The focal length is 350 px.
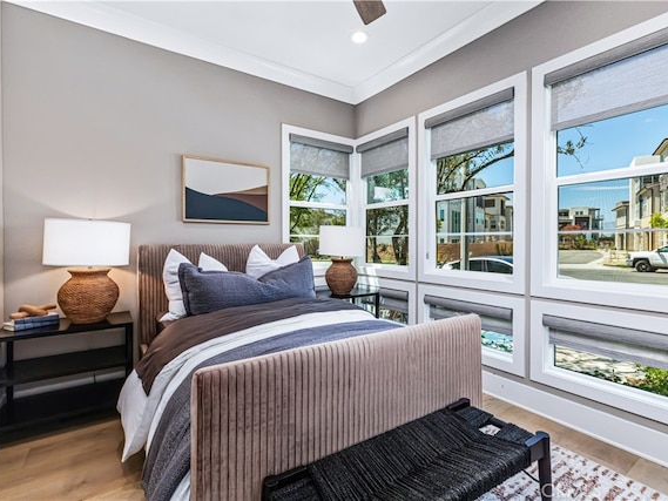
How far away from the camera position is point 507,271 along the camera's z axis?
2.66 meters

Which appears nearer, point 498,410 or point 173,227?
point 498,410

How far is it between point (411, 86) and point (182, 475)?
3387 mm

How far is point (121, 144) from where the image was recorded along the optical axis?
2.82m

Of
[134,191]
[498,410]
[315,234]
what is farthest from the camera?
[315,234]

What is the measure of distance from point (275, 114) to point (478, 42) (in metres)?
1.91

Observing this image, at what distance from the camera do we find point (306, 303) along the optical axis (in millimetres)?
2325

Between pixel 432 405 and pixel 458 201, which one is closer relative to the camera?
pixel 432 405

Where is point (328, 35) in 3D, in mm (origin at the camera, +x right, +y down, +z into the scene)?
(-44, -1760, 2909)

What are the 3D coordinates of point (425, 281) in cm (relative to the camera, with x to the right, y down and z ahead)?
(84, 28, 322)

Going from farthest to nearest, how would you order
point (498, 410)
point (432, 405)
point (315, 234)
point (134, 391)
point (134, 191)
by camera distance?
point (315, 234) > point (134, 191) > point (498, 410) > point (134, 391) > point (432, 405)

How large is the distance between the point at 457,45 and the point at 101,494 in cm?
369

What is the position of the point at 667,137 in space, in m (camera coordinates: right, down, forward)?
(1.84, -0.62, 1.87)

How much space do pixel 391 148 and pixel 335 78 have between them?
940mm

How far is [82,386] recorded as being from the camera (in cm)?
271

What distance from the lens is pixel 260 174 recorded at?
3428 mm

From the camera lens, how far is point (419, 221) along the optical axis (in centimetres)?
328

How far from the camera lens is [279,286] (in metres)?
2.59

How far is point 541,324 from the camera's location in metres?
2.34

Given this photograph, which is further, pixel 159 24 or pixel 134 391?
pixel 159 24

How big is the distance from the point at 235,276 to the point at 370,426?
1435mm

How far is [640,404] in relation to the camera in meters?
1.89

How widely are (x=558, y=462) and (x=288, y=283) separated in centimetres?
194
